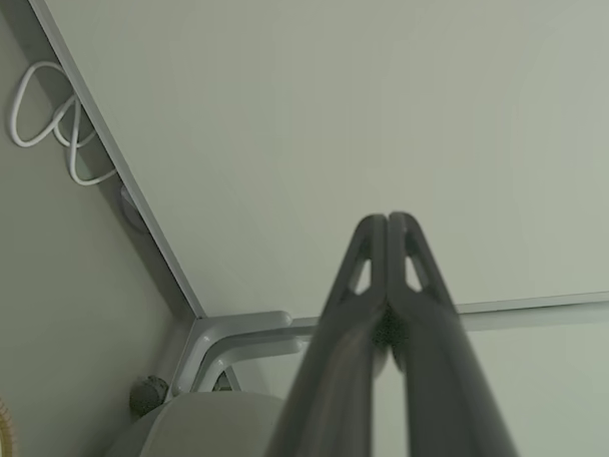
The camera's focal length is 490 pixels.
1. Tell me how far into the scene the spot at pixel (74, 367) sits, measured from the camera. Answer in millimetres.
About 790 mm.
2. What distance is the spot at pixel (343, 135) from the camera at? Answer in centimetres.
About 71.3 cm.
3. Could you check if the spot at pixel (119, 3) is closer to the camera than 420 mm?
No.
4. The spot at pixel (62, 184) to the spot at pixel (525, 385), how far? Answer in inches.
About 36.3 in.
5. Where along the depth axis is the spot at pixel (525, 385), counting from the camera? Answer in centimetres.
About 97.9 cm.
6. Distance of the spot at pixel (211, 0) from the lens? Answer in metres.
About 0.627 m.
